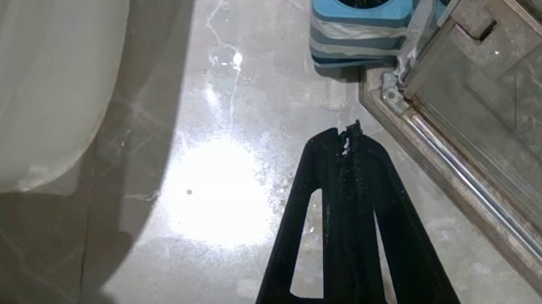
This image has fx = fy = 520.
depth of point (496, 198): 56 centimetres
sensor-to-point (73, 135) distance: 61 centimetres
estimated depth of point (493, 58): 37 centimetres
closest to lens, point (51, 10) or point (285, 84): point (51, 10)
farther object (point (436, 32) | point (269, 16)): point (269, 16)
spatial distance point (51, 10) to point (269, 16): 27 centimetres
